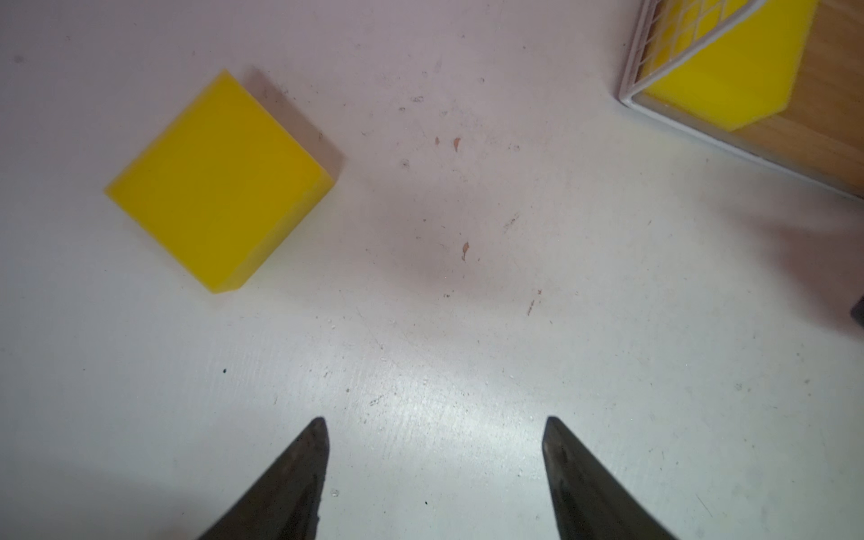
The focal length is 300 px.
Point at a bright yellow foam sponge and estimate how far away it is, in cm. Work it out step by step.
Position in the image: (223, 184)
Endpoints: (164, 246), (282, 128)
Size in the image = sqrt((282 - 164)^2 + (246 - 128)^2) = 167 px
Real size ≈ 8.3 cm
Distance from the camera = focal length * real size / size in the image = 300 * 8.3 / 167 = 14.9 cm
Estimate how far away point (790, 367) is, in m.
0.219
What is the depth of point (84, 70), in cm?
17.3
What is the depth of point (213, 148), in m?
0.156
